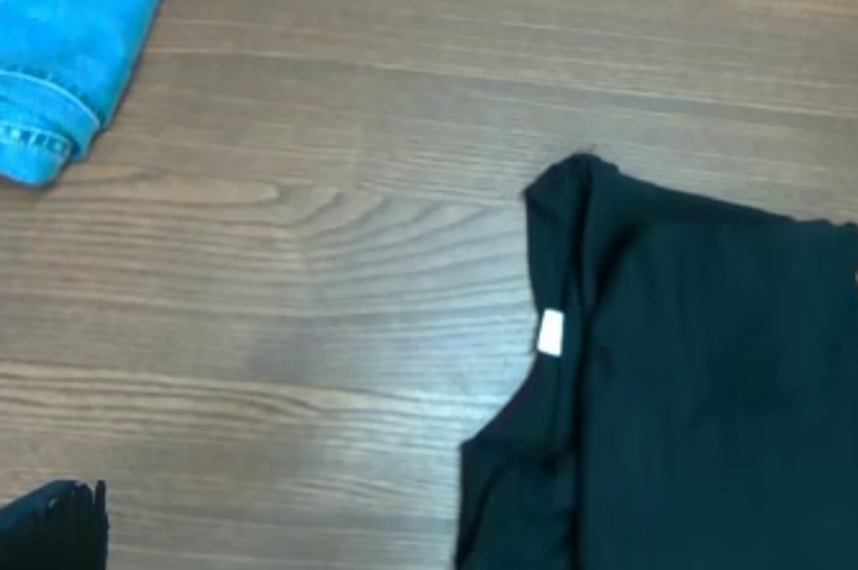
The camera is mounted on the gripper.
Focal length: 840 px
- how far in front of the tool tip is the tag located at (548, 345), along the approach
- Roughly 36.0 cm.
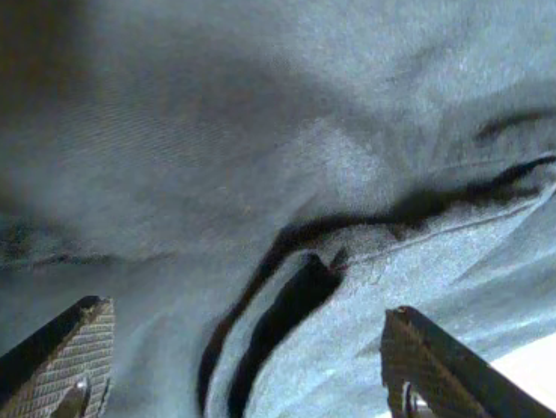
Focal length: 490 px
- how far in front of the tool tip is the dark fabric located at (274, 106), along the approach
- Roughly 4.8 cm.
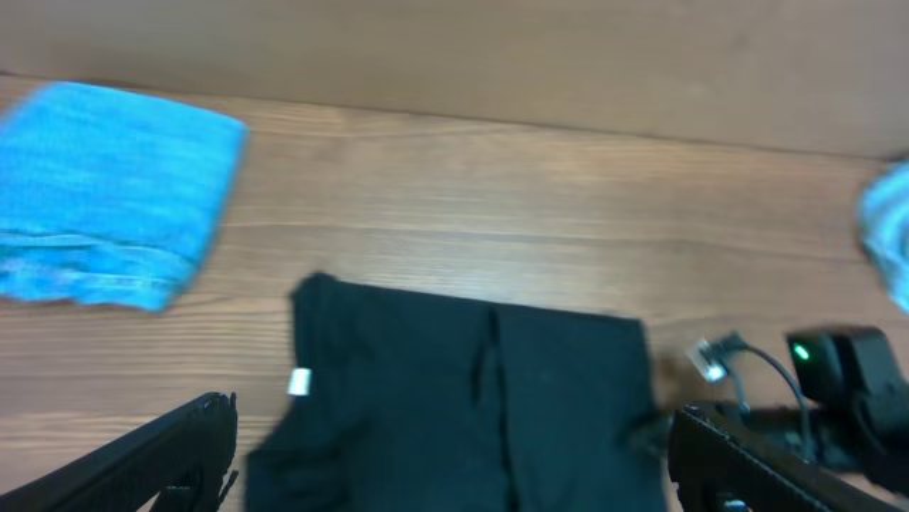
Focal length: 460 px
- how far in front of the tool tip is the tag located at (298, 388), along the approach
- Roughly 29.7 cm.
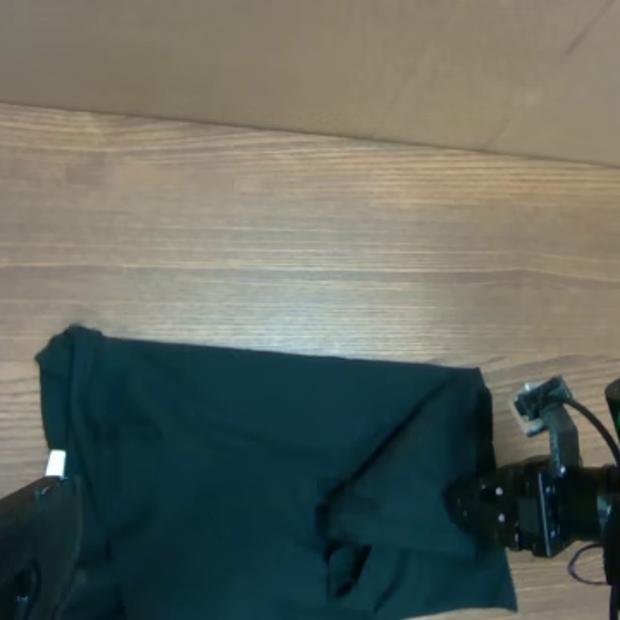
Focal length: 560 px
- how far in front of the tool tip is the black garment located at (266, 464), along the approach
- Roughly 31.2 cm.
